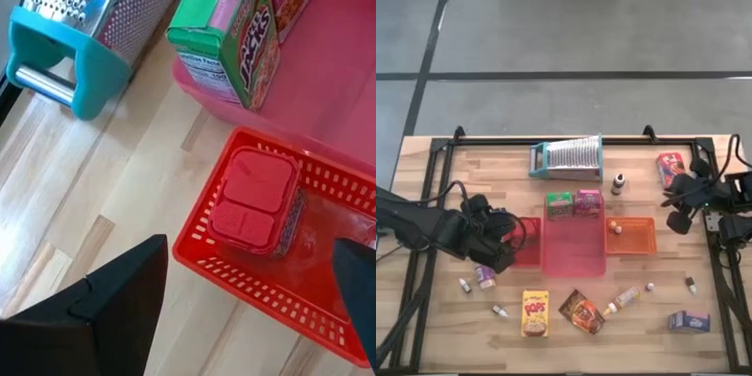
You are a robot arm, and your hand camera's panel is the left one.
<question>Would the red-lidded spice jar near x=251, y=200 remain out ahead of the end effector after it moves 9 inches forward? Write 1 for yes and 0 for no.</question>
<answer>0</answer>
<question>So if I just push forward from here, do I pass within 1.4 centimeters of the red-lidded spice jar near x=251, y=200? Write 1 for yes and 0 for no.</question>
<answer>0</answer>
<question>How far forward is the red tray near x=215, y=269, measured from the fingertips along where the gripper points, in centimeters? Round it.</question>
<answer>Something like 12 centimeters.</answer>
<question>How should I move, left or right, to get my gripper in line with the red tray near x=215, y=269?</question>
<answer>Looks like left.</answer>
